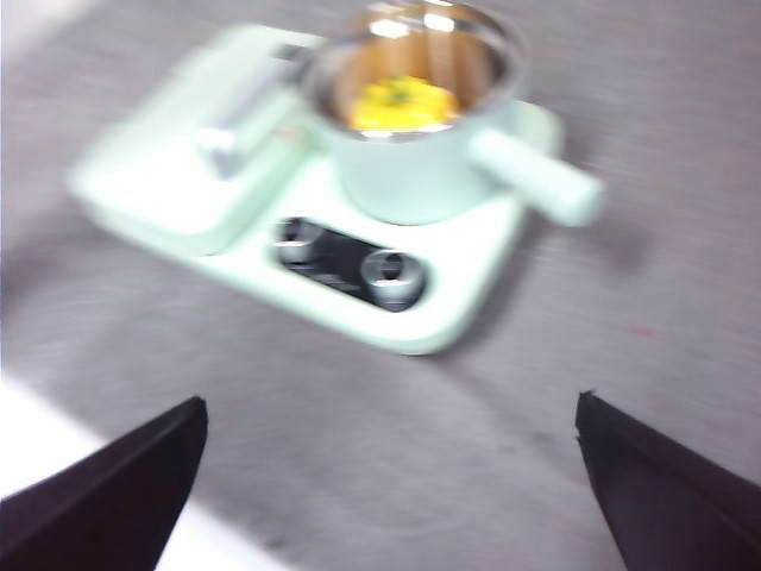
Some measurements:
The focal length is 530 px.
<question>What's the fingertip-to-target distance if the target is the yellow pumpkin at [403, 104] in inches? Digits only.</question>
<answer>13.1</answer>
<question>How far left/right must the TCP travel to sit in line with the open steamer at [416, 132] in inches? Digits only. Count right as positive.</question>
<answer>0.6</answer>
<question>How far forward, along the gripper's axis, is the open steamer at [416, 132] from the tips of the jaws in inches? Digits only.</question>
<answer>9.6</answer>
